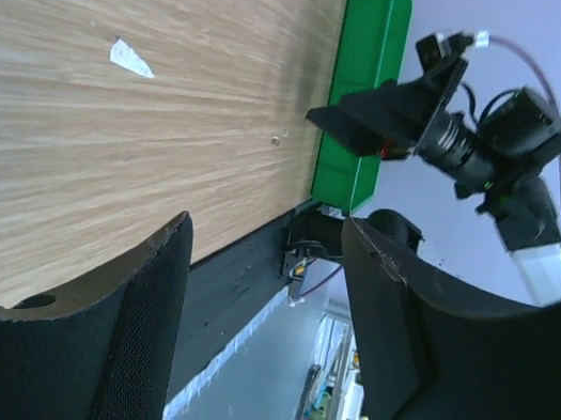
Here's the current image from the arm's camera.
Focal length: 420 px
The left-right offset of the small white scrap @ (122, 56) with respect to the end effector is 7.5 centimeters to the left.
For the fingertips to be even with the small white scrap @ (122, 56), the arm must advance 9.6 centimeters.
